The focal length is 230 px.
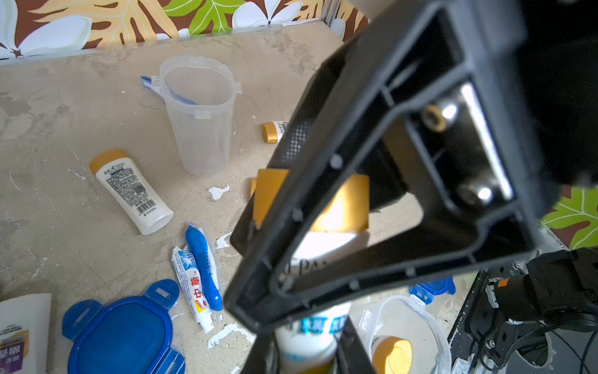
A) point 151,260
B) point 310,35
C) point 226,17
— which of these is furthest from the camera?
point 310,35

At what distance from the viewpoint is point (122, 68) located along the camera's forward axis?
1.326 feet

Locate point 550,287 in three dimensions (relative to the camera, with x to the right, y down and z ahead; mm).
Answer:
(353, 132, 309)

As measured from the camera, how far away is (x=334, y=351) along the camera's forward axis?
0.242 ft

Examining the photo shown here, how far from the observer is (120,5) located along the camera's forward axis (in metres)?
0.414

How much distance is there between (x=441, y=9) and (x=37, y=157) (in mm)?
447

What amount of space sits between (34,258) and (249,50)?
1.615 feet

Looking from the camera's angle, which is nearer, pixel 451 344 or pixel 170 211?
pixel 170 211

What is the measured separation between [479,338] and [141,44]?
77.1cm

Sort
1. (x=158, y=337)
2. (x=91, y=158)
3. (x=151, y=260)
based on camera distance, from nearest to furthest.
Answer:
(x=158, y=337) → (x=151, y=260) → (x=91, y=158)

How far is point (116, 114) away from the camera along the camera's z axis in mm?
361

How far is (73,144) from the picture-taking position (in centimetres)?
32.2

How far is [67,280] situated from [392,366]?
0.340 m

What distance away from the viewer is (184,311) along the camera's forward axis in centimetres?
27.2

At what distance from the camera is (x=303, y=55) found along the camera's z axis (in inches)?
23.03

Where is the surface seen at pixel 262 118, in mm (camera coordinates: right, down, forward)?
(-70, -125, 444)

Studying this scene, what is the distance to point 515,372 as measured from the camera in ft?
1.140

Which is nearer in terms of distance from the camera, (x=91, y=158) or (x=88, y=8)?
(x=91, y=158)

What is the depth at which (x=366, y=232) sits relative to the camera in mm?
76

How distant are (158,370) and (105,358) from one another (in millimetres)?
52

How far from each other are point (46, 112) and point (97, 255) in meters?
0.220

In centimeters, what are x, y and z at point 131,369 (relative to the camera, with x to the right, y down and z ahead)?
(-16.7, 17.1, 23.4)

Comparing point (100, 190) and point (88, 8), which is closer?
point (100, 190)
